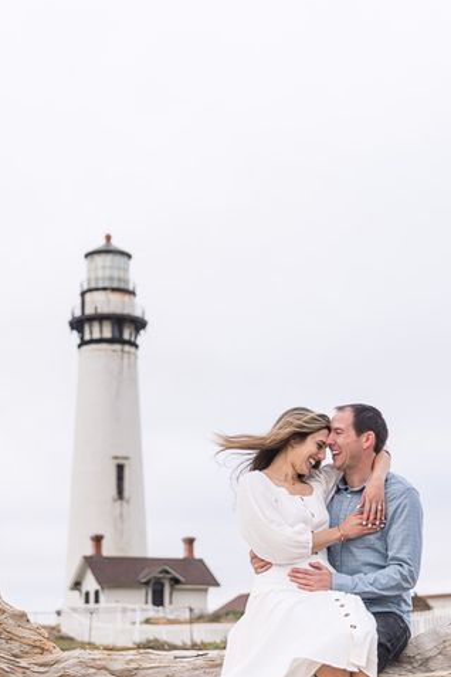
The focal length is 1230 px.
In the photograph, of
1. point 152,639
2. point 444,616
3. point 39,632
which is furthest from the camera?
point 152,639

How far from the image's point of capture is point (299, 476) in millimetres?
7004

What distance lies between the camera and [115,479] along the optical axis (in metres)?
42.2

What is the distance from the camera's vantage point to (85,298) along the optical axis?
45.3 m

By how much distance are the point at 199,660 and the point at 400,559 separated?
1.50m

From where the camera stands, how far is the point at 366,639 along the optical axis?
6296 millimetres

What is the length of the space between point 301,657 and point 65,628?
32.7 m

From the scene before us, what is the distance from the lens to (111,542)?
42.4 m

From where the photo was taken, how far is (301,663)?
20.7 feet

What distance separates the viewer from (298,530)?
21.9 feet

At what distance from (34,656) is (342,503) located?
2.25m

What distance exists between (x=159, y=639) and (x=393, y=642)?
80.5 ft

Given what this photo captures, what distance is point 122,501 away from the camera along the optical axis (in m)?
42.5

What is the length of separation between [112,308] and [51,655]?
37172 mm

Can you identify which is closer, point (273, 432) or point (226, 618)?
point (273, 432)

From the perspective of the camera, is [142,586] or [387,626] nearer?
[387,626]

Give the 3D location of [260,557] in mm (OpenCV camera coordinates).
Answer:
(193, 1208, 6763)

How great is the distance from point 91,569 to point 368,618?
1399 inches

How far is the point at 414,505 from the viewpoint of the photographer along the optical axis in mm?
6881

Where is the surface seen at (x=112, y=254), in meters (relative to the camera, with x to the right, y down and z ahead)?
(-4.21, -3.12, 46.07)

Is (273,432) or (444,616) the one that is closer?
(273,432)

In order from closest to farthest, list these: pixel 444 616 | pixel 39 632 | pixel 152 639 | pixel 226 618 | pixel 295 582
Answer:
pixel 295 582, pixel 39 632, pixel 444 616, pixel 152 639, pixel 226 618

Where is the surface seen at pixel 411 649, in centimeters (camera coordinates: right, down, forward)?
(112, 187, 735)
